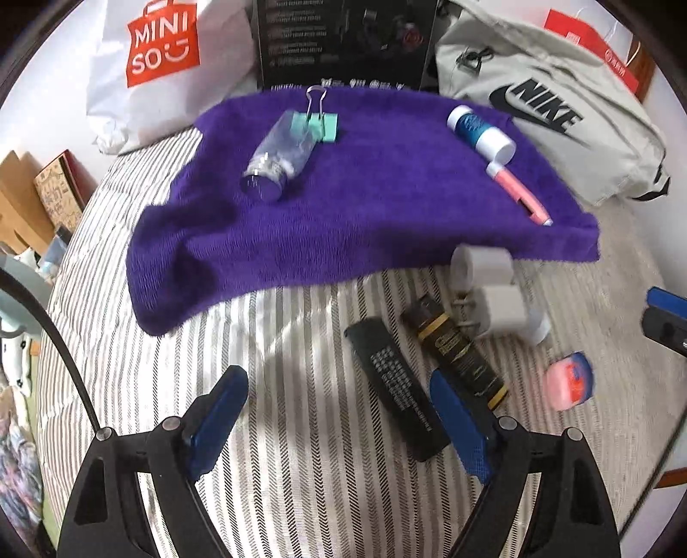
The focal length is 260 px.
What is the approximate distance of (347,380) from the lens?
0.431 ft

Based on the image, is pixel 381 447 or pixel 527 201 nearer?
pixel 381 447

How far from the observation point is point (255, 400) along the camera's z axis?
125 millimetres

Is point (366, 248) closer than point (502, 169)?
Yes

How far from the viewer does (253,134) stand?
0.206 meters

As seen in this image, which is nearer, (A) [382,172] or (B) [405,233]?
(B) [405,233]

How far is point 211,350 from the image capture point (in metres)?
0.135

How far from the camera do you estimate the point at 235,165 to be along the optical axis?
7.29 inches

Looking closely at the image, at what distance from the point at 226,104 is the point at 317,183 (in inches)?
5.94

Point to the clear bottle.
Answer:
(279, 161)

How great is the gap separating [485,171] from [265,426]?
0.276 meters

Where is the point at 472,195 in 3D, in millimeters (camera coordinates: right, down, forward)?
(112, -86, 189)

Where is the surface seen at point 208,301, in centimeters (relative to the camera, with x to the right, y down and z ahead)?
(-7.8, 0.2, 14.4)

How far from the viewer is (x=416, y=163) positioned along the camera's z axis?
20.2 cm

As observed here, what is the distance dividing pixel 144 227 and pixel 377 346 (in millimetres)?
137

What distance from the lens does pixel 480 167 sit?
20.9 cm

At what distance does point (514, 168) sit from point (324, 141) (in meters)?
0.203

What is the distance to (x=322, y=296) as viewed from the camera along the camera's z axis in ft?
0.497
